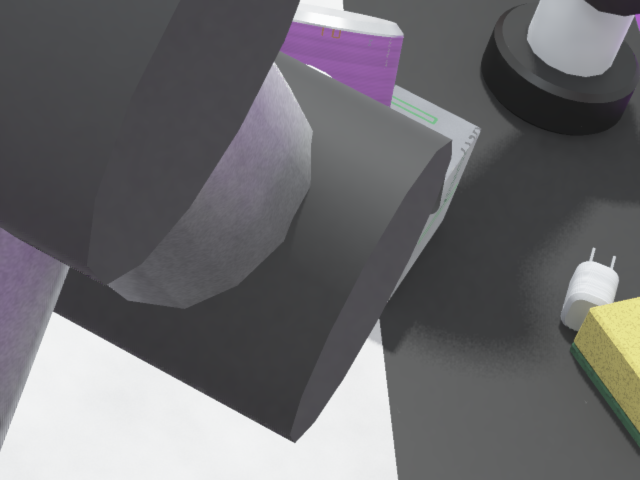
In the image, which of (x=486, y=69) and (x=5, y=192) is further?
(x=486, y=69)

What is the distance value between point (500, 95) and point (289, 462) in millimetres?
352

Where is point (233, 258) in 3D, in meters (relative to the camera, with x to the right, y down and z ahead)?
(-0.025, 0.005, 0.589)

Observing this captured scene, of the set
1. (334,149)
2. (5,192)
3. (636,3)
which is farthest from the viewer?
(636,3)

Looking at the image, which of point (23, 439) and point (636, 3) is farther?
point (636, 3)

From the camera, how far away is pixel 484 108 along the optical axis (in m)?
1.298

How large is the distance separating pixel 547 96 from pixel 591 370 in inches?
8.27

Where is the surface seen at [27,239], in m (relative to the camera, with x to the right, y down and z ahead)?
(-0.064, 0.000, 0.449)

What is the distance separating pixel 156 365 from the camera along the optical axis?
2.146 feet

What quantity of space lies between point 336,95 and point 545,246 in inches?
23.44

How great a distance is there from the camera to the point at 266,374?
0.617 metres

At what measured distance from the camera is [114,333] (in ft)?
2.105

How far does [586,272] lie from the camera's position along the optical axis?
1167mm

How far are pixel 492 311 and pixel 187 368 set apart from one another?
1.795ft

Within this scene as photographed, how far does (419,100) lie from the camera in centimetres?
116.2

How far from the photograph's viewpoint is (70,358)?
105.3 centimetres

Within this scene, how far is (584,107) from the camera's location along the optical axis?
128.1 centimetres

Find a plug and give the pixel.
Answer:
(588,291)
